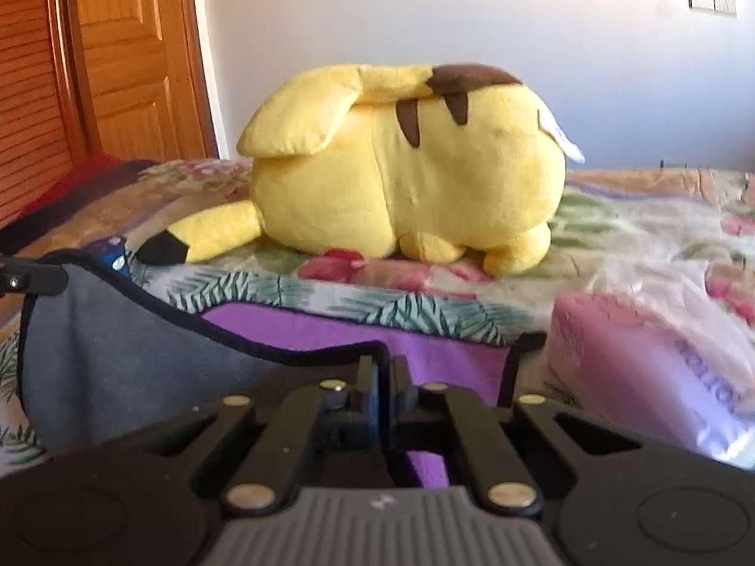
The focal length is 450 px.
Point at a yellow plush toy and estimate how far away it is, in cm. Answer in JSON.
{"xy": [427, 161], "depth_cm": 46.1}
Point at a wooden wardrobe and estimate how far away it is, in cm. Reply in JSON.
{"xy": [50, 37], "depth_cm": 63.1}
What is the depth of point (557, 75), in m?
1.25
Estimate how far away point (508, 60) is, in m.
1.29
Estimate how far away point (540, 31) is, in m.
1.20
